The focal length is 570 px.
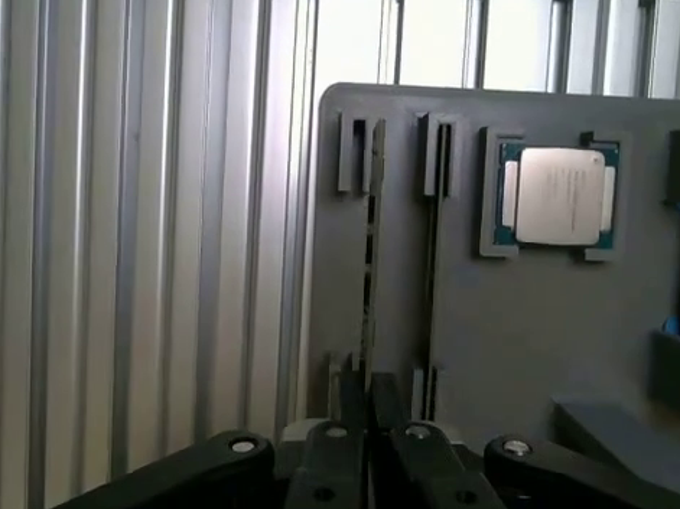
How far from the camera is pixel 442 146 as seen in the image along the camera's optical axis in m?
0.23

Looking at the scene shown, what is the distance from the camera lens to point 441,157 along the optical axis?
0.764 feet

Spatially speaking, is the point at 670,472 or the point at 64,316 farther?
the point at 64,316

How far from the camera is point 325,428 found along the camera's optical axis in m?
0.12

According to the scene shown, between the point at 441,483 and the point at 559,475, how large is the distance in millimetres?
21

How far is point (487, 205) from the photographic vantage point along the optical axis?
25.2cm

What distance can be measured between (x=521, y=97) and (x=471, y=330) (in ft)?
0.36

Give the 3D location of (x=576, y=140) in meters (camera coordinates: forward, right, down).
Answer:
(0.261, 0.108, -0.052)

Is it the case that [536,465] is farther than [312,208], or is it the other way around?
[312,208]

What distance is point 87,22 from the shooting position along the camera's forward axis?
253 millimetres

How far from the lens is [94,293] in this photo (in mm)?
265

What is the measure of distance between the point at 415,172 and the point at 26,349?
0.20 metres

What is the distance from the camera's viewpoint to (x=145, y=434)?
27.3cm

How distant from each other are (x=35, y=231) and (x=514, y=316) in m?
0.23

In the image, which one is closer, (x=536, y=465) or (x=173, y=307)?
(x=536, y=465)

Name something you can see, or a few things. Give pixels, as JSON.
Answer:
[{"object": "ram", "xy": [368, 284]}]

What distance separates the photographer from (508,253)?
0.25 metres

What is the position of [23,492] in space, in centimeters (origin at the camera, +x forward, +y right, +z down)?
(27.2, -15.3, 11.5)
